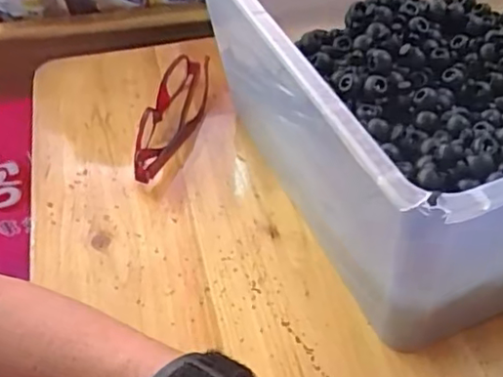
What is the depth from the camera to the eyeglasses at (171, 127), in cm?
44.7
